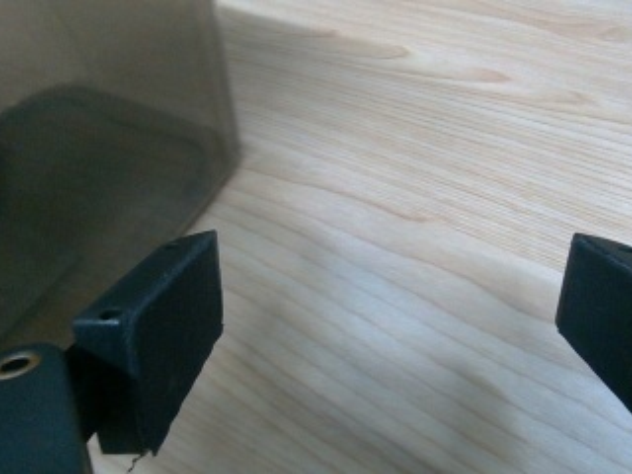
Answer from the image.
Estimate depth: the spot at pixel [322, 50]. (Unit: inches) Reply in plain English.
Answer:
The camera is separated from the spot at pixel [322, 50] by 8.6in.
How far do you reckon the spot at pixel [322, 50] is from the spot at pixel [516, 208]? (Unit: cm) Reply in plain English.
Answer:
The segment joining the spot at pixel [322, 50] and the spot at pixel [516, 208] has a length of 12.9cm.
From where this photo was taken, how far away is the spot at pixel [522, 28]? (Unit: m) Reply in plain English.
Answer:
The camera sees the spot at pixel [522, 28] at a depth of 0.215m.
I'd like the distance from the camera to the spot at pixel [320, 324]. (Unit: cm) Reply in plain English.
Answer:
Seen from the camera, the spot at pixel [320, 324] lies at a depth of 13.2cm.
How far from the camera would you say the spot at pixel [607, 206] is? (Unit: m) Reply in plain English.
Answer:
Relative to the camera, the spot at pixel [607, 206] sits at a depth of 0.146m.
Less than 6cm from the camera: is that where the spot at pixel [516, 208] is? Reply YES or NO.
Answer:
NO.
